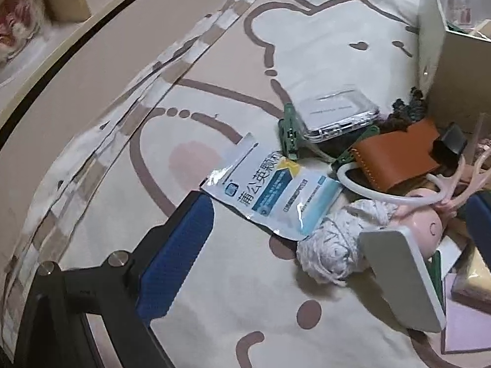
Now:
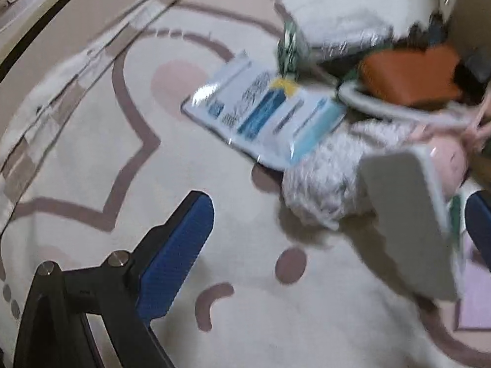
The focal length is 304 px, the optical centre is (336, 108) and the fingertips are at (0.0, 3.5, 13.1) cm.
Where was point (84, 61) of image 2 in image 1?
[99, 137]
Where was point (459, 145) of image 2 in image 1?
[436, 214]
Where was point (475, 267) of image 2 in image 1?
[455, 303]
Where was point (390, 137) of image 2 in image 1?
[381, 211]
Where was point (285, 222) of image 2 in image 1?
[301, 282]
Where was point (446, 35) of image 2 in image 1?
[426, 109]
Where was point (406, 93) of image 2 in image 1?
[392, 172]
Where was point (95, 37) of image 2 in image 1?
[105, 112]
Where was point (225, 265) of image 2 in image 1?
[255, 318]
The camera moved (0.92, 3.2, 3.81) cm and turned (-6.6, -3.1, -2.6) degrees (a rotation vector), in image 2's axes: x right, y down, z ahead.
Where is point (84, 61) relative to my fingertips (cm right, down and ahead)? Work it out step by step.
In image 1: (99, 137)
Lens distortion: too large to triangulate
Depth ≈ 19.2 cm
Right of the camera ≈ -21.8 cm
Down from the camera ≈ -4.1 cm
From the fingertips = (right, down, depth) − fingertips = (-21.8, -4.1, 19.2) − (0.0, 3.5, 13.1) = (-21.8, -7.6, 6.1) cm
Would the fingertips close on that exact spot? no
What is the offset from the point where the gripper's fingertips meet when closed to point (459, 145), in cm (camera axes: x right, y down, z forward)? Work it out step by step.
In image 1: (436, 214)
Lens distortion: too large to triangulate
Depth ≈ 14.7 cm
Right of the camera ≈ 6.3 cm
Down from the camera ≈ 1.9 cm
From the fingertips = (right, down, depth) − fingertips = (6.3, 1.9, 14.7) − (0.0, 3.5, 13.1) = (6.3, -1.6, 1.6) cm
Would the fingertips close on that exact spot? no
